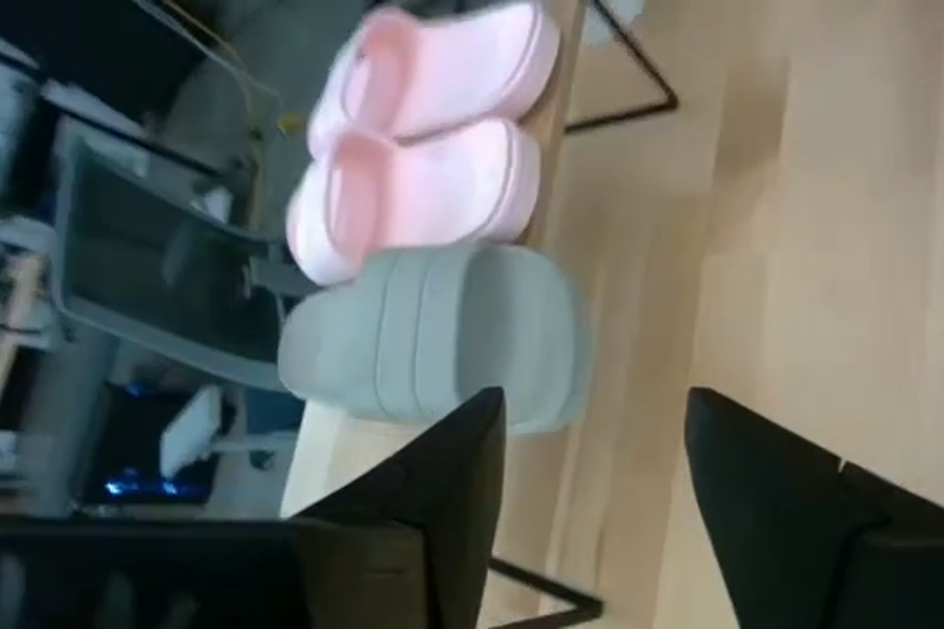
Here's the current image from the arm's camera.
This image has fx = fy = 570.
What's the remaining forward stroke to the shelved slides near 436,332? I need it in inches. 6.5
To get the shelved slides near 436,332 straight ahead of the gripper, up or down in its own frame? down
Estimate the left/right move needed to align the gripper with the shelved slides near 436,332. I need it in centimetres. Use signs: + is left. 6.0
